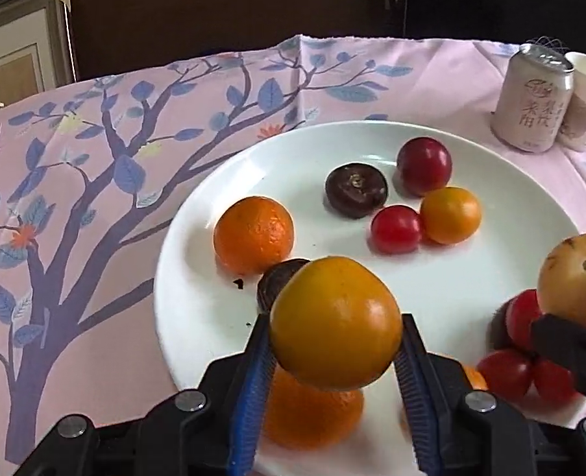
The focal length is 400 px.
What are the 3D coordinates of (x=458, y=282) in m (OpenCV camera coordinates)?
(0.099, 0.027, 0.224)

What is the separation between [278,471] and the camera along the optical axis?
0.446 ft

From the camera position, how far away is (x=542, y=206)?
23.1cm

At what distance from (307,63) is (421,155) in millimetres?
232

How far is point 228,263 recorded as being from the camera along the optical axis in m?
0.215

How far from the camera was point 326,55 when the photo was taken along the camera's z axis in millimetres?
432

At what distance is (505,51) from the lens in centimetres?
46.0

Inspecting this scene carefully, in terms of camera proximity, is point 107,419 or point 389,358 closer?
point 389,358

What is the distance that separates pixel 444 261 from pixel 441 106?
0.201 meters

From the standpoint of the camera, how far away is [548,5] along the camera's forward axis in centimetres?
81.5

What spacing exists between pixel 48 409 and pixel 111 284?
3.55 inches

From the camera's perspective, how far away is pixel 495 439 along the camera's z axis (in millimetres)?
61

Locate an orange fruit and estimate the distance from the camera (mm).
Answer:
(337,323), 97 mm

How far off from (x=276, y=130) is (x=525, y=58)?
227 millimetres

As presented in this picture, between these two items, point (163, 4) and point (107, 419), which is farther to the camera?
point (163, 4)

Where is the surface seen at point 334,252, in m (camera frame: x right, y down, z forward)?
(0.025, 0.009, 0.243)

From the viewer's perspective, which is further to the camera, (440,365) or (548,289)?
(548,289)

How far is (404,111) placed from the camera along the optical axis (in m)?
0.353
